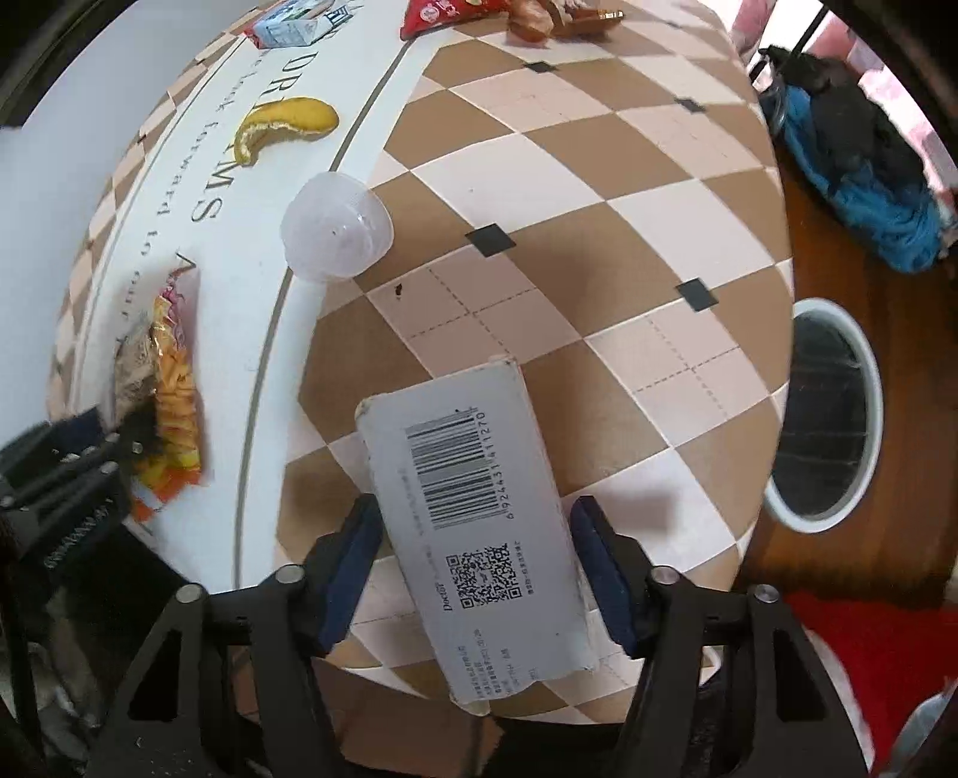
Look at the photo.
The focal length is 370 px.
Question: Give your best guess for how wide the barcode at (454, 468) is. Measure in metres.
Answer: 0.019 metres

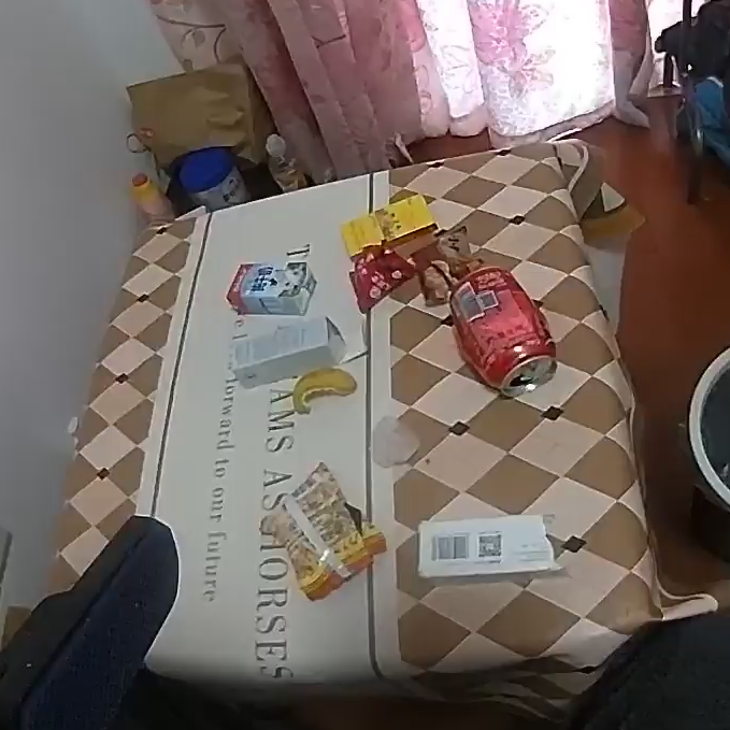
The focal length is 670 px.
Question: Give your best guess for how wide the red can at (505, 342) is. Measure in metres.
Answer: 0.077 metres

